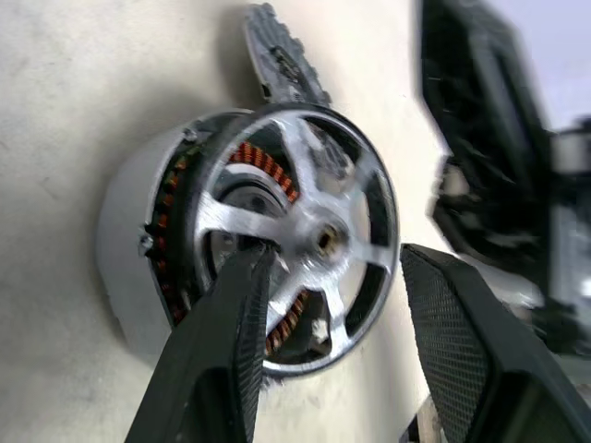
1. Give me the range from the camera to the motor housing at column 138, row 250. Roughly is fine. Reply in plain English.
The distance from the camera to the motor housing at column 138, row 250 is 8 cm.
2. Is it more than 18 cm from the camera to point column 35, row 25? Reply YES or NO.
NO
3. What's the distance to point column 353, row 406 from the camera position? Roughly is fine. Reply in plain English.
Point column 353, row 406 is at a depth of 17 cm.
